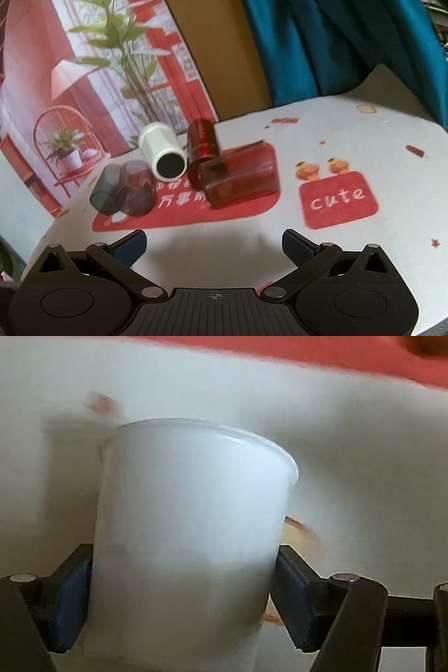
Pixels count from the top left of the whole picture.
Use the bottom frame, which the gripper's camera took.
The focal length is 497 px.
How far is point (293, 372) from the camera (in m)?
0.235
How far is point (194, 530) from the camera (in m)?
0.117
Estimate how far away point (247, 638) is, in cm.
12.2
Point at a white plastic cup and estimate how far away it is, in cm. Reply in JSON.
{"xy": [191, 520], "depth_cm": 11.8}
